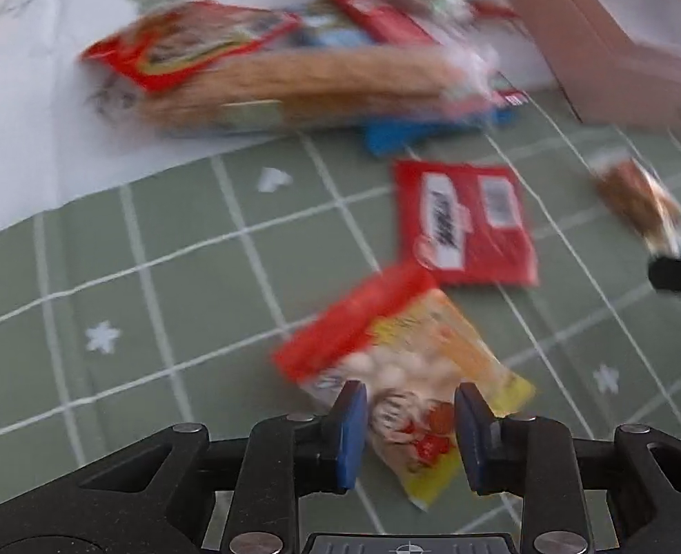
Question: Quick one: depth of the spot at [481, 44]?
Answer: 318 millimetres

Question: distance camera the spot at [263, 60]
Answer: 232 millimetres

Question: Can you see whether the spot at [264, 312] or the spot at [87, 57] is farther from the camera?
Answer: the spot at [87, 57]

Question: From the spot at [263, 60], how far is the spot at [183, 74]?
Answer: 39 millimetres

